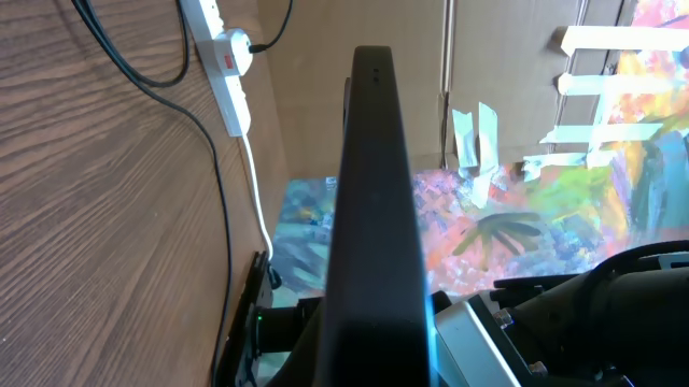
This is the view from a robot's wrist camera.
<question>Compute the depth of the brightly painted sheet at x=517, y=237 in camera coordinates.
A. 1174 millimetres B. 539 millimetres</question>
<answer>A</answer>
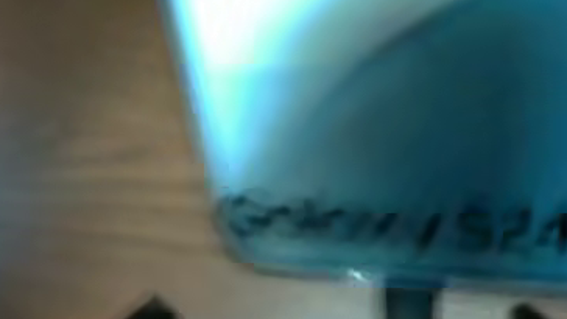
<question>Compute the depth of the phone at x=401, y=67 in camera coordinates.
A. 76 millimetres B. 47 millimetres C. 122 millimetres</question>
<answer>A</answer>
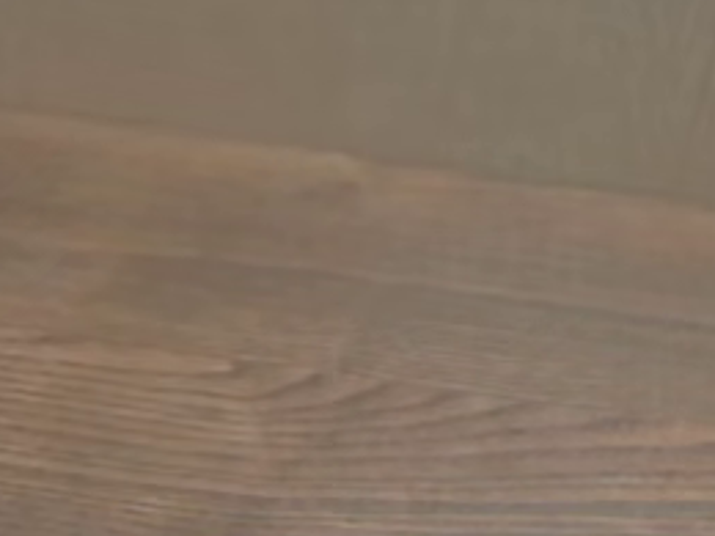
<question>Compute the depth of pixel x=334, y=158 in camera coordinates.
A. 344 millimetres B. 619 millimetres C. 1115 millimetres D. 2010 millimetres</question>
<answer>B</answer>
